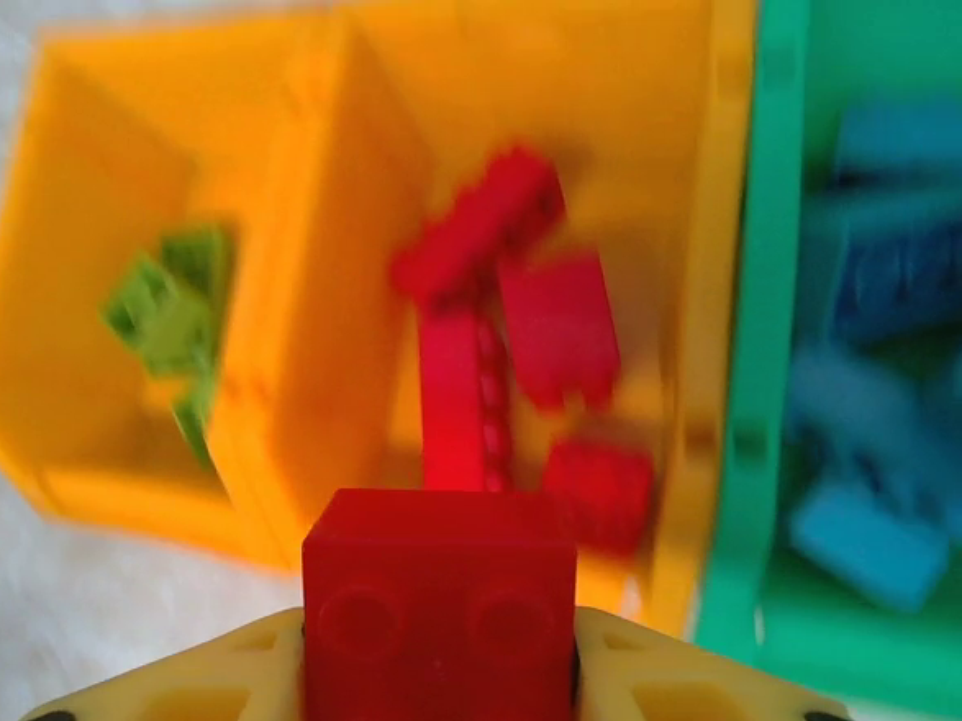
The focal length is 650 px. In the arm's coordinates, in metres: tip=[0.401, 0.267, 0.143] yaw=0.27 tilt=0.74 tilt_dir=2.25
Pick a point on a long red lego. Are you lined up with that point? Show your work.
Long red lego: pixel (440, 651)
Spot straight below the gripper: (442, 643)
Gap right in the picture: about 0.007 m
Gap up in the picture: about 0.001 m
Picture right, in the arm's axes = (cos(yaw), sin(yaw)) = (cos(0.27), sin(0.27)) = (0.964, 0.267)
Picture up, in the arm's axes = (-sin(yaw), cos(yaw)) = (-0.267, 0.964)
Move = gap right * picture right + gap up * picture up = 0.007 * (0.964, 0.267) + 0.001 * (-0.267, 0.964) = (0.006, 0.003) m
New position = tip + move = (0.401, 0.267) + (0.006, 0.003) = (0.407, 0.270) m
Length of the move = sqrt(0.006^2 + 0.003^2) = 0.007 m
Lined up (within 0.02 m)? 0.007 < 0.02, so yes
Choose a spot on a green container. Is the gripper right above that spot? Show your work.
Green container: pixel (774, 613)
Spot straight below the gripper: (442, 643)
Gap right in the picture: about 0.055 m
Gap up in the picture: about -0.004 m
Picture right, in the arm's axes = (cos(yaw), sin(yaw)) = (cos(0.27), sin(0.27)) = (0.964, 0.267)
Picture up, in the arm's axes = (-sin(yaw), cos(yaw)) = (-0.267, 0.964)
Move = gap right * picture right + gap up * picture up = 0.055 * (0.964, 0.267) + (-0.004) * (-0.267, 0.964) = (0.054, 0.011) m
New position = tip + move = (0.401, 0.267) + (0.054, 0.011) = (0.455, 0.278) m
Length of the move = sqrt(0.054^2 + 0.011^2) = 0.055 m
Lined up (within 0.02 m)? 0.055 >= 0.02, so no
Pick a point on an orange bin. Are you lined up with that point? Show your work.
Orange bin: pixel (318, 130)
Spot straight below the gripper: (442, 643)
Gap right in the picture: about -0.055 m
Gap up in the picture: about 0.131 m
Picture right, in the arm's axes = (cos(yaw), sin(yaw)) = (cos(0.27), sin(0.27)) = (0.964, 0.267)
Picture up, in the arm's axes = (-sin(yaw), cos(yaw)) = (-0.267, 0.964)
Move = gap right * picture right + gap up * picture up = -0.055 * (0.964, 0.267) + 0.131 * (-0.267, 0.964) = (-0.088, 0.112) m
New position = tip + move = (0.401, 0.267) + (-0.088, 0.112) = (0.313, 0.379) m
Length of the move = sqrt((-0.088)^2 + 0.112^2) = 0.142 m
Lined up (within 0.02 m)? 0.142 >= 0.02, so no
